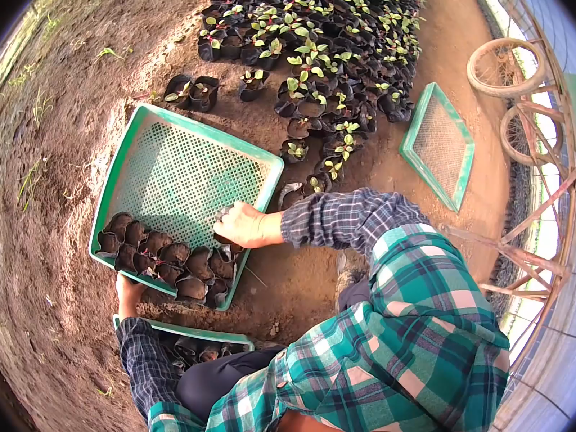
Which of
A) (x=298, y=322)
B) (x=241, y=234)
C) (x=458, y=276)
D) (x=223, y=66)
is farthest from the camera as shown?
(x=298, y=322)

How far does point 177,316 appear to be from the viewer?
0.556 metres

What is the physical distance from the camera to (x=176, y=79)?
0.430 m

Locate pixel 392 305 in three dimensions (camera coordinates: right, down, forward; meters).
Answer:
(0.094, 0.080, 0.173)

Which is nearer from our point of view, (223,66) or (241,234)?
(241,234)

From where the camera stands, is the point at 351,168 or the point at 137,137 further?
the point at 351,168

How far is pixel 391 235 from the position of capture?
254mm

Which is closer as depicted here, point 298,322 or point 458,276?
point 458,276

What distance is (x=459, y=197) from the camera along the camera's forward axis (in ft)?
2.706

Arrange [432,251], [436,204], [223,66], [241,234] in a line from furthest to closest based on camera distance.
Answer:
[436,204] → [223,66] → [241,234] → [432,251]

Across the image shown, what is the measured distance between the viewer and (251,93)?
499 millimetres

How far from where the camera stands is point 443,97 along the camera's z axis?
752 mm

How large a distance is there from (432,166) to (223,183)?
83.3 centimetres

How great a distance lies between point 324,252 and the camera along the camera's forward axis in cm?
66.2

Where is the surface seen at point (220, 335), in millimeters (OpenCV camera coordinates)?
(-183, 321, 519)

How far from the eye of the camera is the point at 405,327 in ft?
0.456

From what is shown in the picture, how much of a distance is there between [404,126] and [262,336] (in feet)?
3.089

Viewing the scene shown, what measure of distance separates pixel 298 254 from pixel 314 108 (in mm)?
417

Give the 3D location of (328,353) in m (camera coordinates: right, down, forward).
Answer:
(0.049, 0.165, 0.227)

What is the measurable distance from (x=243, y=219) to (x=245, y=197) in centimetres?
14.4

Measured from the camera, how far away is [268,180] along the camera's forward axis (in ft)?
1.867

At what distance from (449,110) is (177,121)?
1163mm

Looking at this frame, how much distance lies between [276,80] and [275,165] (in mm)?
283
